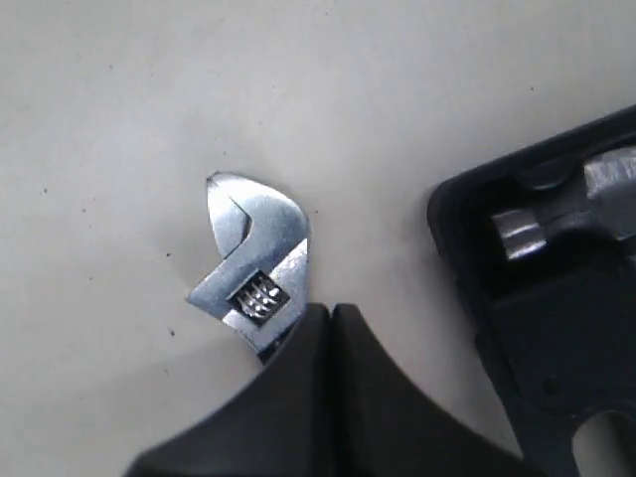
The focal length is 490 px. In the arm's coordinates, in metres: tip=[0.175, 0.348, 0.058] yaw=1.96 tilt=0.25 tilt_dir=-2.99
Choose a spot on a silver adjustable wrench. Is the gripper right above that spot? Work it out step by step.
Silver adjustable wrench: at (252, 259)
Spot straight below the gripper: (308, 290)
Error right in the picture ~ -0.021 m
Error up in the picture ~ 0.011 m
Picture right, in the arm's axes = (cos(yaw), sin(yaw)) = (cos(1.96), sin(1.96)) = (-0.379, 0.925)
Picture up, in the arm's axes = (-sin(yaw), cos(yaw)) = (-0.925, -0.379)
Move = error right * picture right + error up * picture up = -0.021 * (-0.379, 0.925) + 0.011 * (-0.925, -0.379) = (-0.002, -0.024) m
Target = tip + move = (0.175, 0.348) + (-0.002, -0.024) = (0.173, 0.324) m
Distance to move = sqrt((-0.002)**2 + (-0.024)**2) = 0.024 m
Lined up (within 0.02 m)? 0.024 >= 0.02, so no
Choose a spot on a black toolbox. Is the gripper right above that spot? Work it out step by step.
Black toolbox: at (556, 328)
Spot straight below the gripper: (308, 290)
Error right in the picture ~ 0.077 m
Error up in the picture ~ -0.005 m
Picture right, in the arm's axes = (cos(yaw), sin(yaw)) = (cos(1.96), sin(1.96)) = (-0.379, 0.925)
Picture up, in the arm's axes = (-sin(yaw), cos(yaw)) = (-0.925, -0.379)
Move = error right * picture right + error up * picture up = 0.077 * (-0.379, 0.925) + (-0.005) * (-0.925, -0.379) = (-0.025, 0.073) m
Target = tip + move = (0.175, 0.348) + (-0.025, 0.073) = (0.150, 0.421) m
Distance to move = sqrt((-0.025)**2 + 0.073**2) = 0.077 m
Lined up (within 0.02 m)? 0.077 >= 0.02, so no
